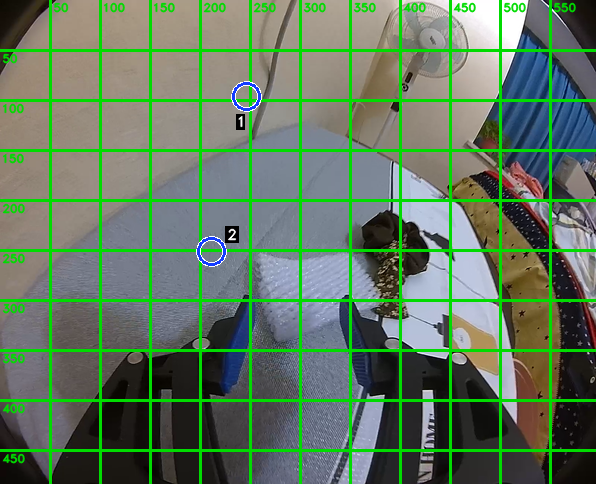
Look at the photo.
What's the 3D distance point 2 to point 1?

0.213 meters

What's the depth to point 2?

0.171 meters

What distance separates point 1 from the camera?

0.250 meters

